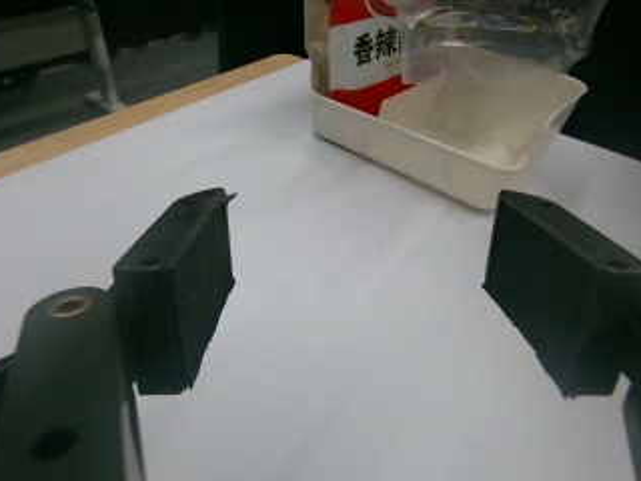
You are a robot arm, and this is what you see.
Question: In this image, is the bag at (379, 51) over 20 cm away from the camera?
Answer: yes

Question: what depth is the surface at (85, 461) at
A rough figure will do.
Answer: 5 cm

Question: From where the camera stands, is the surface at (315, 211) or the surface at (541, 449) closer?
Answer: the surface at (541, 449)

Question: Relative to the tray at (467, 175), how far back does the surface at (377, 159) sit? A rough figure will do.
Answer: 6 cm

Question: Estimate how far the bag at (379, 51) lies from the tray at (467, 175) in the physical scene. A rough figure will do.
Answer: 15 cm

